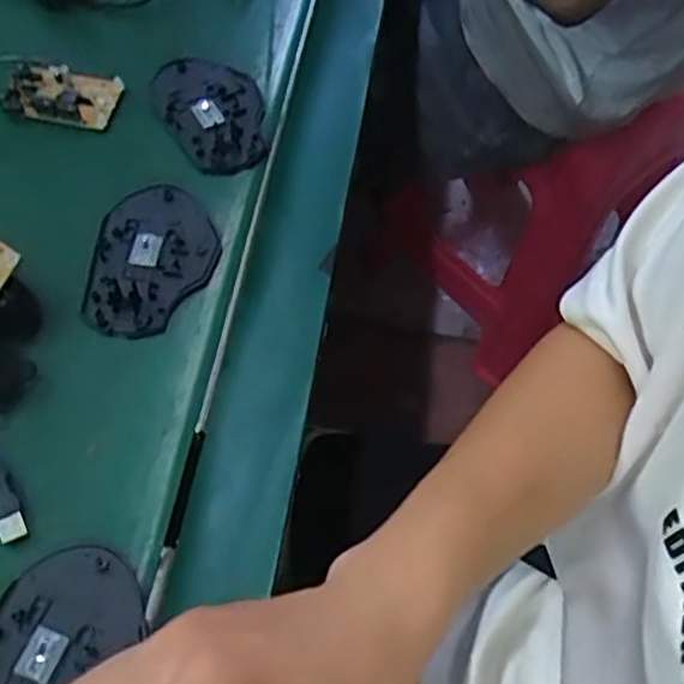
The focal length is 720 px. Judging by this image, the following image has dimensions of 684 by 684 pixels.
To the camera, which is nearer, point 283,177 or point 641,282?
point 641,282

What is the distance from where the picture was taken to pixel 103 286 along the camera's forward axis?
1.420 ft

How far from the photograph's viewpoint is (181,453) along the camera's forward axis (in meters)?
0.392

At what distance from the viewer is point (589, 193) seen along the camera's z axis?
101.1 cm

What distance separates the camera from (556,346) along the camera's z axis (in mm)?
400

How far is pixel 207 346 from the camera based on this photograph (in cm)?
42.0

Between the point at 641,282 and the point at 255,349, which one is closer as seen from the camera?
the point at 641,282

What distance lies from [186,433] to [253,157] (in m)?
0.201

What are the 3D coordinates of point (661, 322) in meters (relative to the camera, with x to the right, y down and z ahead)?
(0.151, -0.009, 0.340)

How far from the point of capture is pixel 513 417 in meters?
0.371

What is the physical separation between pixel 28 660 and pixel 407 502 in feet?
0.616

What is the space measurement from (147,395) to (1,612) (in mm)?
127

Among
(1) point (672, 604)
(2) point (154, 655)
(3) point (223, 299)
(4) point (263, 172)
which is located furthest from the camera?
(4) point (263, 172)

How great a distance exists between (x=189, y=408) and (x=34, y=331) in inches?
3.99

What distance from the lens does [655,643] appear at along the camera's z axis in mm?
333

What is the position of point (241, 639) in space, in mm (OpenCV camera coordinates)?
(-34, 99, 241)

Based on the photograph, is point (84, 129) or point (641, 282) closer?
point (641, 282)

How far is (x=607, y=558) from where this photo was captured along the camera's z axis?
39.9cm

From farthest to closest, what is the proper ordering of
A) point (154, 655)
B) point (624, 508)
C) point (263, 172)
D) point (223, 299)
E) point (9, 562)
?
point (263, 172) → point (223, 299) → point (624, 508) → point (9, 562) → point (154, 655)

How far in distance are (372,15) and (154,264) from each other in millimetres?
276

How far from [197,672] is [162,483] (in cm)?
16.9

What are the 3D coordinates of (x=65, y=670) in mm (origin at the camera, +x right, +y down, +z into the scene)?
(-126, 150, 329)

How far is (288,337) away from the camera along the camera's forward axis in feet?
1.403
